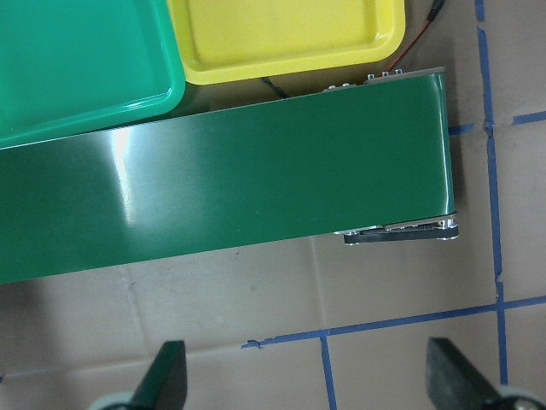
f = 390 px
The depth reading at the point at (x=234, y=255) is 0.516 m.
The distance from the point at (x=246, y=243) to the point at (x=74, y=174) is 0.198 m.
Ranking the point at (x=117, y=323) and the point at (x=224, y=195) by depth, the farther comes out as the point at (x=117, y=323).
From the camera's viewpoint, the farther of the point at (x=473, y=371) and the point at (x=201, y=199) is the point at (x=201, y=199).
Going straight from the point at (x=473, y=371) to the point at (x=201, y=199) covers 0.343 m.
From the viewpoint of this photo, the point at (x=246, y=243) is 0.436 m away.
